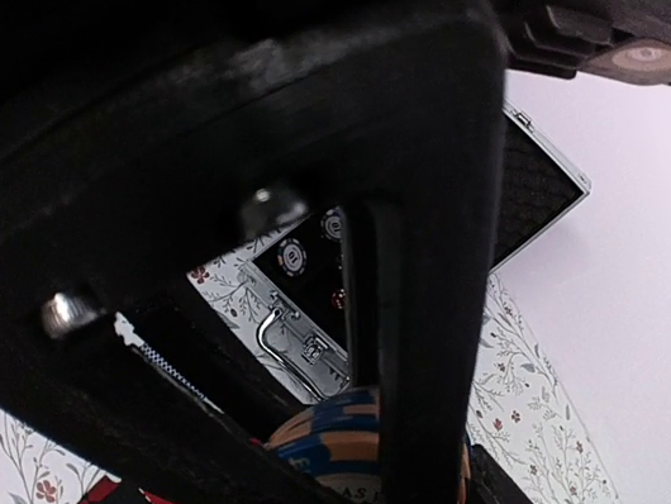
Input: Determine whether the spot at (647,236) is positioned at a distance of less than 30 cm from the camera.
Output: no
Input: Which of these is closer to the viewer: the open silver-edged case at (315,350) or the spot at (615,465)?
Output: the open silver-edged case at (315,350)
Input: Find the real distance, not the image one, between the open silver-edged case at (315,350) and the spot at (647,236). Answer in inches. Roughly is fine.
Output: roughly 17 in
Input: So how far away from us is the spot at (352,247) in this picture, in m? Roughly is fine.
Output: roughly 0.07 m
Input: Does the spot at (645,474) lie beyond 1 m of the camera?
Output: no
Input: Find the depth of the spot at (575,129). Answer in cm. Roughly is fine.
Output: roughly 52 cm
